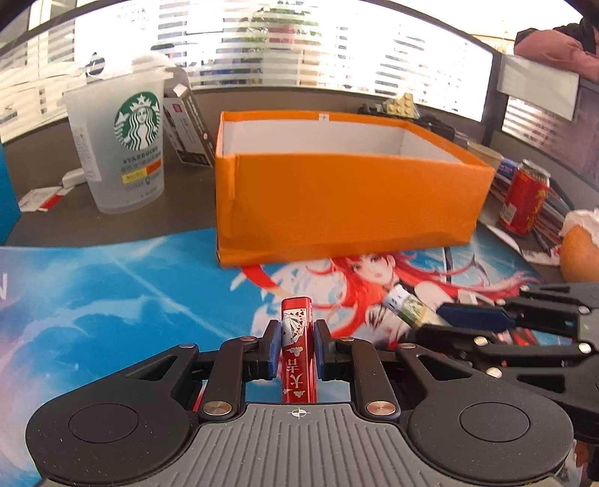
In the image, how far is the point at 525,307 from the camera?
0.135m

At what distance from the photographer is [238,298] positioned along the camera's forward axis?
0.219m

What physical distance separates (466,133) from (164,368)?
769 millimetres

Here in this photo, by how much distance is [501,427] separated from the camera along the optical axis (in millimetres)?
44

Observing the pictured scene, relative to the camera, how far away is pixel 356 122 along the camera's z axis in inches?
14.63

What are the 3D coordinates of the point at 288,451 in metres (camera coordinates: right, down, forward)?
(-0.003, 0.039, 0.047)

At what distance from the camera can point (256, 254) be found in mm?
239

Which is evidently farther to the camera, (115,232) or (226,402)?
(115,232)

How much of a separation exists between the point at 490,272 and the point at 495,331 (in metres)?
0.156

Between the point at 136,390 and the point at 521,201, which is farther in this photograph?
the point at 521,201

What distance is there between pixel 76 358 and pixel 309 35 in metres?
0.558

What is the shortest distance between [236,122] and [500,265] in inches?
15.11

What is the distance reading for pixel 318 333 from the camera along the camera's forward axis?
11.7cm

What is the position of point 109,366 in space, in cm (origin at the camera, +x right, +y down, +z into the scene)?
(-13.6, 7.6, 15.4)

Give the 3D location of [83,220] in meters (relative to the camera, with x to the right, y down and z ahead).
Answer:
(-0.298, -0.053, 0.296)

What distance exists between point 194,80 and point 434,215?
0.433 m

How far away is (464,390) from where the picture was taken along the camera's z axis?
0.202ft

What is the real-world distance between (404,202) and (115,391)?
24.6cm

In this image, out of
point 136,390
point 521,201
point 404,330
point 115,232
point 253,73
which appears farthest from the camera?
point 253,73

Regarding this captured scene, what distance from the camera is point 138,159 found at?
0.287 m

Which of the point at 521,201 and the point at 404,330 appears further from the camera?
the point at 521,201

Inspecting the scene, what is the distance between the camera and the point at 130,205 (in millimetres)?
314

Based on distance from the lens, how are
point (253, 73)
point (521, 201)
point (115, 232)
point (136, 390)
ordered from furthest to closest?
point (253, 73) → point (521, 201) → point (115, 232) → point (136, 390)
